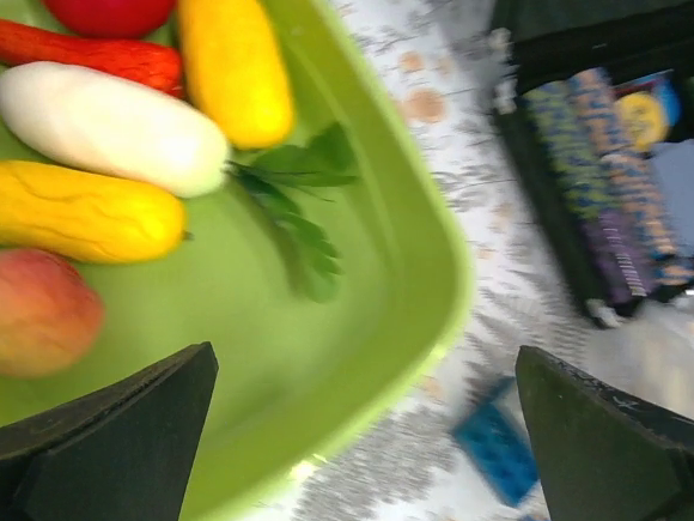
Answer right or left: which side of the gripper is the peach at 28,308 on in the image?
left
left or right: which way does the lime-green tray at 321,359 go to reach the peach at 28,308?
left
After the gripper moves 2 inches in its pointing direction, are the fingertips beyond the point level with the lime-green tray at 321,359? (Y/N)
N
